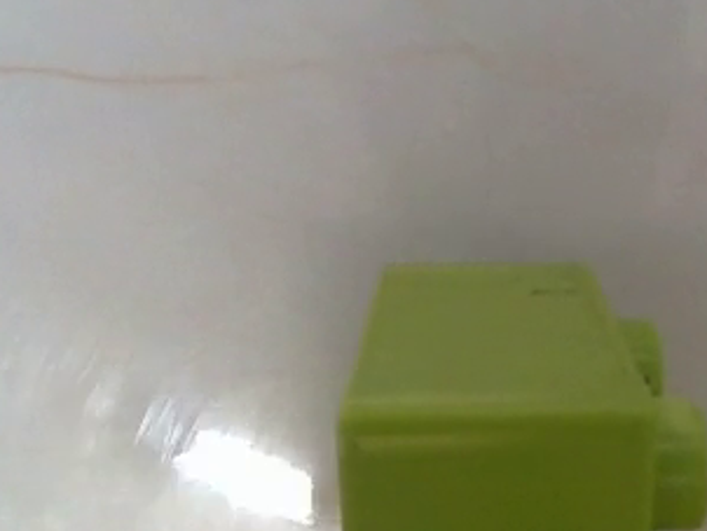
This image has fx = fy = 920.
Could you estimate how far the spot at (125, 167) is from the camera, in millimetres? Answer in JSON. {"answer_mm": 100}
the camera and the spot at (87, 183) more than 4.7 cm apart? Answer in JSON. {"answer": true}
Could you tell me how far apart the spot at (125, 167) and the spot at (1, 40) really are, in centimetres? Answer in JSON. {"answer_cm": 1.7}
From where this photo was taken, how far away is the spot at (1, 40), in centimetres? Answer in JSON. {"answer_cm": 9.9}
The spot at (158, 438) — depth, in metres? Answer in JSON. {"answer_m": 0.107}
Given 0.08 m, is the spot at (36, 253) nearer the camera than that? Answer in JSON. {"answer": false}
